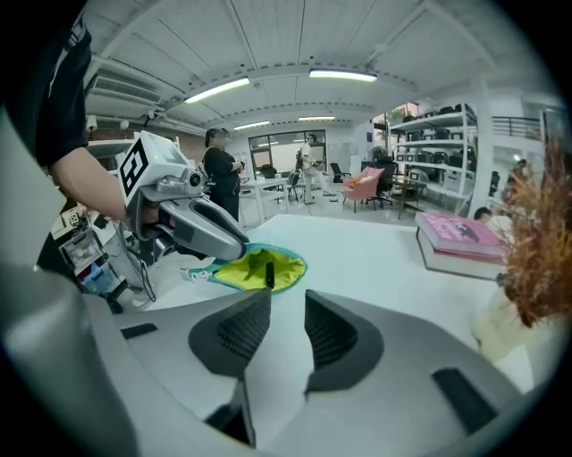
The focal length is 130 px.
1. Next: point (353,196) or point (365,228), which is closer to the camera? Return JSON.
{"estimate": "point (365,228)"}
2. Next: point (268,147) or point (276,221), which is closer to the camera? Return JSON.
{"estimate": "point (276,221)"}
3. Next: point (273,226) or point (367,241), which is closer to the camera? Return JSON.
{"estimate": "point (367,241)"}
